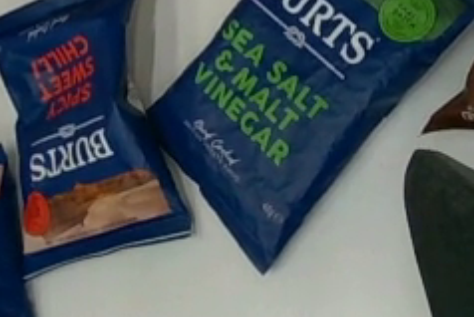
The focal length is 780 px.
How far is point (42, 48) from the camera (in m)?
0.548
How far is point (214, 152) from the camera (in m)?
0.469
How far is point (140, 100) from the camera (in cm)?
52.2
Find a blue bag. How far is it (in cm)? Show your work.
Position in the image: (349, 14)
Endpoints: (235, 8), (373, 128)
Apparent span = sqrt((373 - 235)^2 + (128 - 8)^2) = 183 px
True span: about 10.9 cm
Depth = focal length * true span / apparent span = 780 * 10.9 / 183 = 46.5 cm
